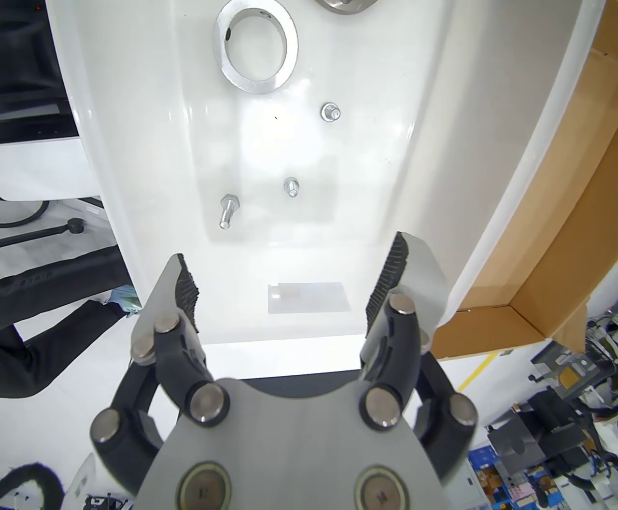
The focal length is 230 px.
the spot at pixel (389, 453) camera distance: 4.9 cm
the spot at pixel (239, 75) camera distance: 14.1 cm
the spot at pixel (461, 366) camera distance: 204.5 cm
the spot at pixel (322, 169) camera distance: 19.1 cm
